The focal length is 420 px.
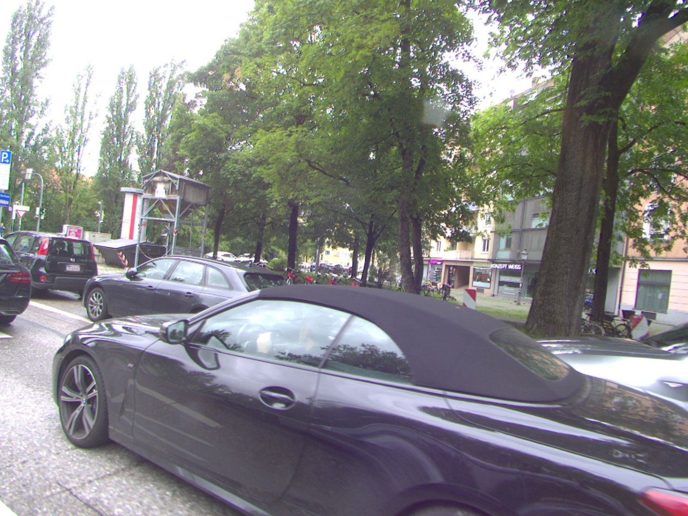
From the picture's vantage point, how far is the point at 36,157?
49.1 meters

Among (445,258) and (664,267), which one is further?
(445,258)

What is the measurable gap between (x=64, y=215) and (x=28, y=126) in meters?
13.1

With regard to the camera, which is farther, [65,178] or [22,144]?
[65,178]

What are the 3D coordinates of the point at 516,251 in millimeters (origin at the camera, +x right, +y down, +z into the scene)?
(15632, -546, 39208)

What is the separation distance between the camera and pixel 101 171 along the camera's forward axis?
193ft

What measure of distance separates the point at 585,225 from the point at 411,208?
18.9ft

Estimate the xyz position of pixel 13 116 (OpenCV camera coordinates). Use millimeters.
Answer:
(-37209, -15338, 46863)

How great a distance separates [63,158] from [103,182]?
6261mm

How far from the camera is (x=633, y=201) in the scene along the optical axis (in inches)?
720

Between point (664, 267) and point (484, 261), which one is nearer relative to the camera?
point (664, 267)

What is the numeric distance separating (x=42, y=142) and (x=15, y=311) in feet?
183

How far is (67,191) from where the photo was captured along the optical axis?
2186 inches

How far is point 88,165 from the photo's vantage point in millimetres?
56649

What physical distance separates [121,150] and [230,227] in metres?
37.1

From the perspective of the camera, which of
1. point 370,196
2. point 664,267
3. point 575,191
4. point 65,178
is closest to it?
point 575,191

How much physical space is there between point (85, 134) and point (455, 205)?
59.6 m

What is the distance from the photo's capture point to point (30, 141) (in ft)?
166

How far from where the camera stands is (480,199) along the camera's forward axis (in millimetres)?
13484

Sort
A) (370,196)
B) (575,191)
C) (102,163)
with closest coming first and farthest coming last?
(575,191)
(370,196)
(102,163)

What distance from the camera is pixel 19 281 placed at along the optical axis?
236 inches

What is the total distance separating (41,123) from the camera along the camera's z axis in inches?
2003

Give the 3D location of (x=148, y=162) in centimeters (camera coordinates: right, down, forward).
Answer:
(-3031, -1421, 6529)
